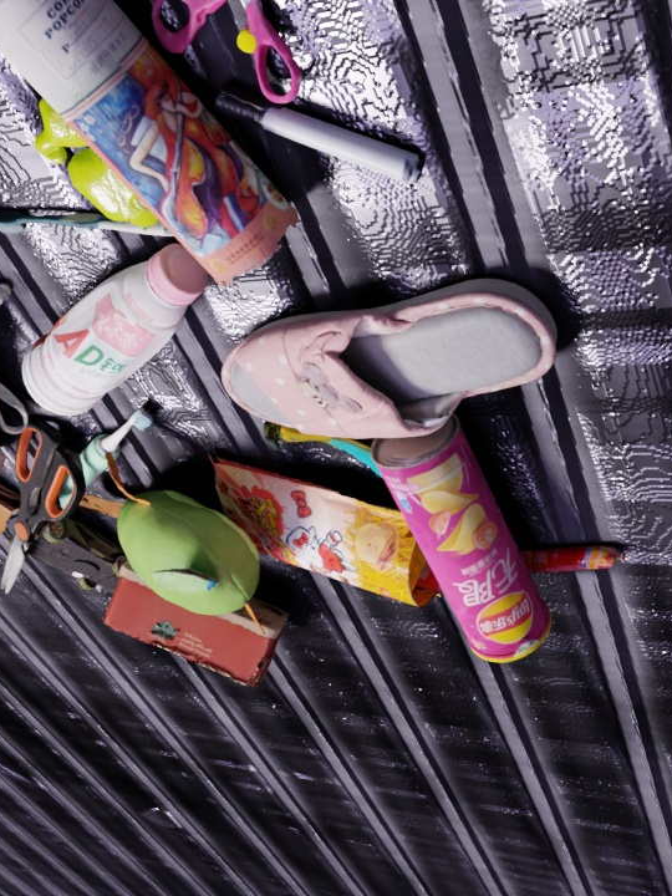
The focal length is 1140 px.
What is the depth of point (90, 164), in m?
0.722
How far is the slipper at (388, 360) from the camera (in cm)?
79.5
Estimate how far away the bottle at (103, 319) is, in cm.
84.9
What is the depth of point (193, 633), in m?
1.094
